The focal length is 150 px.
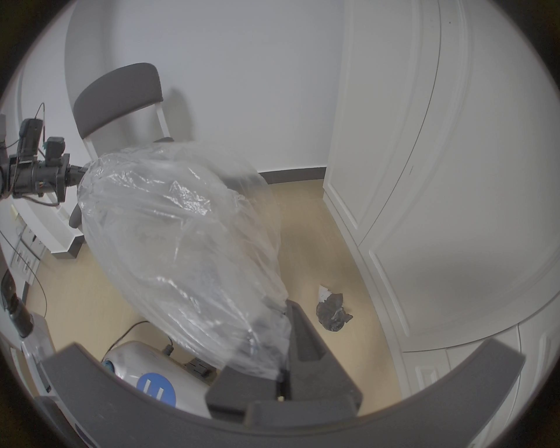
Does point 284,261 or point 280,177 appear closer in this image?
point 284,261

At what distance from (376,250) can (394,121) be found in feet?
1.230

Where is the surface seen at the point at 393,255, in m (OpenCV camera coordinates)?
(0.320, 0.086, 0.359)

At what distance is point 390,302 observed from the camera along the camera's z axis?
0.363 meters

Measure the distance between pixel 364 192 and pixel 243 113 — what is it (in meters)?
0.649

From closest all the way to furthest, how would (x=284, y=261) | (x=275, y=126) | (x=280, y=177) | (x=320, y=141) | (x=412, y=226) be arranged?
(x=412, y=226) < (x=284, y=261) < (x=275, y=126) < (x=320, y=141) < (x=280, y=177)

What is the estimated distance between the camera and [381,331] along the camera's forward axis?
40.5 cm

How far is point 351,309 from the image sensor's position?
47.1 cm

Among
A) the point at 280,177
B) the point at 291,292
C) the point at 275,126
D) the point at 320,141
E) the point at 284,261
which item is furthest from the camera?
the point at 280,177

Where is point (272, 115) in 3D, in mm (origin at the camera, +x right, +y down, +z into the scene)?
(-39, -540, 650)

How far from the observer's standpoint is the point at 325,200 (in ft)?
2.731

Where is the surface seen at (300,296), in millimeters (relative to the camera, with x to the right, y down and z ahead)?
(73, 261, 511)

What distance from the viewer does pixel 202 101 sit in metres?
0.530

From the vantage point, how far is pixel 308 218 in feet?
2.516

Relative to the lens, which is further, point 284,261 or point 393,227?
point 284,261

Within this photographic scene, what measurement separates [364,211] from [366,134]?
250mm

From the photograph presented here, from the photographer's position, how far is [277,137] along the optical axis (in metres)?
0.741

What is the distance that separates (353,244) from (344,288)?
0.184 m

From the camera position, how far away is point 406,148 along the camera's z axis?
0.259 metres

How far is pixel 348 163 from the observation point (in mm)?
515

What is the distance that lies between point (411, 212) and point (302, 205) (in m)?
0.585

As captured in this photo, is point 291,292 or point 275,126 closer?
point 291,292

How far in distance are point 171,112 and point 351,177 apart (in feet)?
2.872
